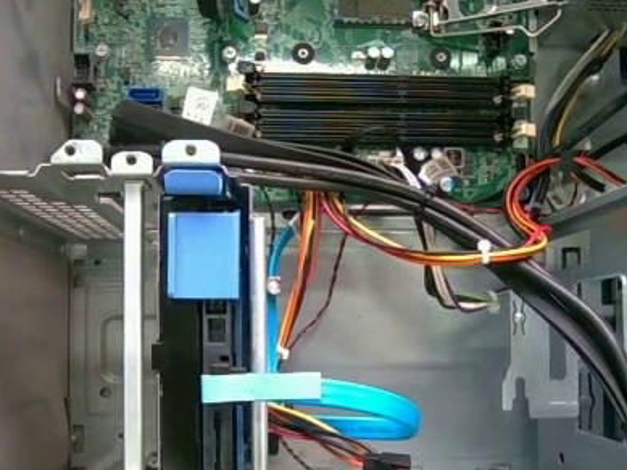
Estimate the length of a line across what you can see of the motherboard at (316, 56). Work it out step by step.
Real size ≈ 24.6 cm
Opposite edges: (75, 51), (533, 62)
Size in pixels = √((533 - 75)² + (62 - 51)²) = 458 px
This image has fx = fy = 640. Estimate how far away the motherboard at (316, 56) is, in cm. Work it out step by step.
Depth = focal length × real size / size in pixels = 640 × 24.6 / 458 = 34.4 cm
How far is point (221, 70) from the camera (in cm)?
33.7
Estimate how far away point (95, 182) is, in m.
0.214
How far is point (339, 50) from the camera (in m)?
0.342
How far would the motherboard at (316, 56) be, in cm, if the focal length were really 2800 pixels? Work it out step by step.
Depth = focal length × real size / size in pixels = 2800 × 24.6 / 458 = 150.4 cm
